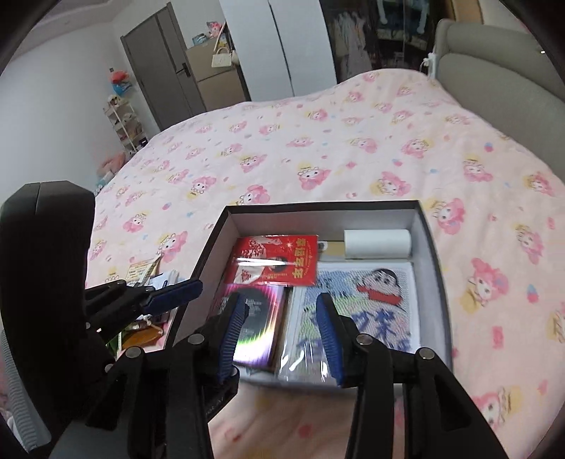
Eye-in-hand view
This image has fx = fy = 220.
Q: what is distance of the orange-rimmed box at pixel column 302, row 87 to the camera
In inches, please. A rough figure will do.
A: I don't see an orange-rimmed box.
Q: At which pixel can you see the paper roll, and how far away, in inches?
A: column 376, row 244, 11 inches
Q: Where in the image do you see any box, and how far from the camera (in inches)?
A: column 434, row 254, 8 inches
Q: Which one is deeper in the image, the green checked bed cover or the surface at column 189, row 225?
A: I can't tell, because I don't see any green checked bed cover.
